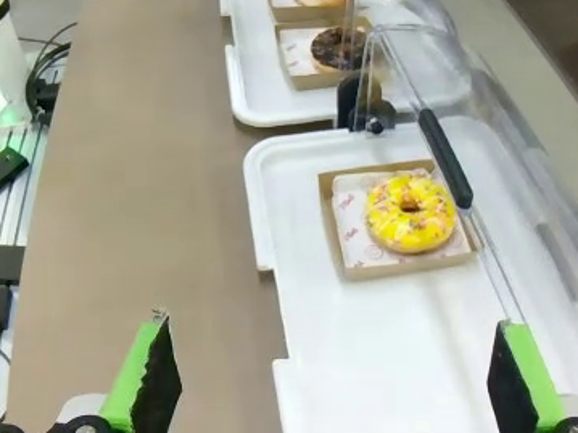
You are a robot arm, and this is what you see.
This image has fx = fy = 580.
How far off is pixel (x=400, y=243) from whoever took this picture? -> Close to 22.4 in.
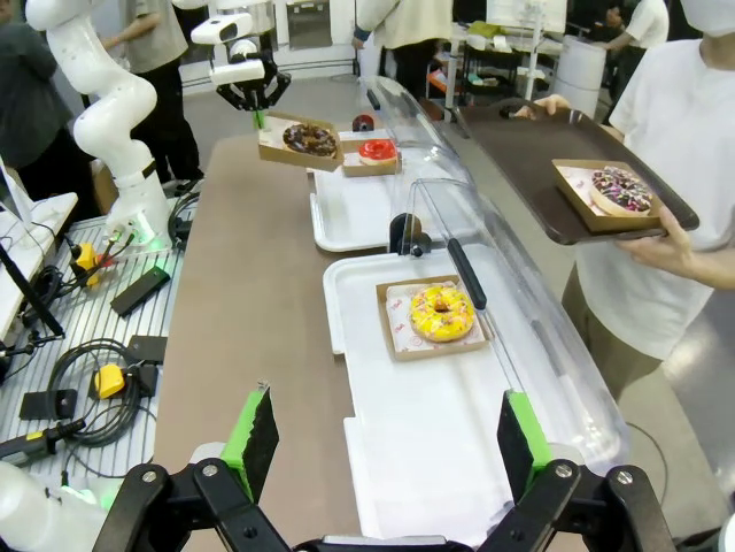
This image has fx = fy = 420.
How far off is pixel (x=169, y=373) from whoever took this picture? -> Close to 21.8 in.
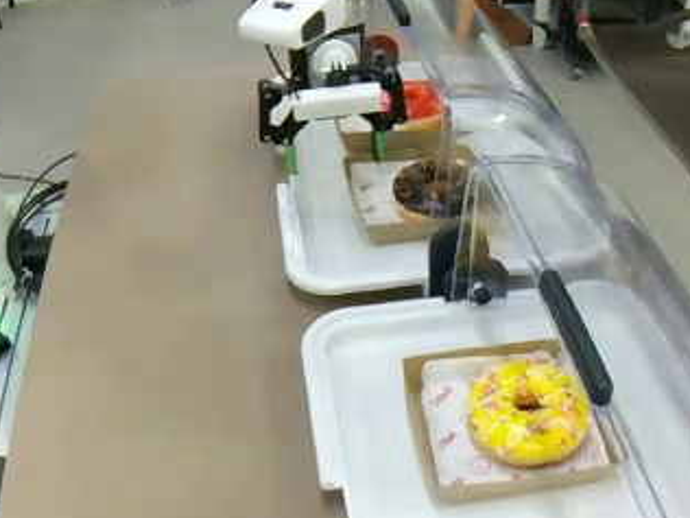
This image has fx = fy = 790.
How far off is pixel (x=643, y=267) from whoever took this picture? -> Close to 19.3 in.
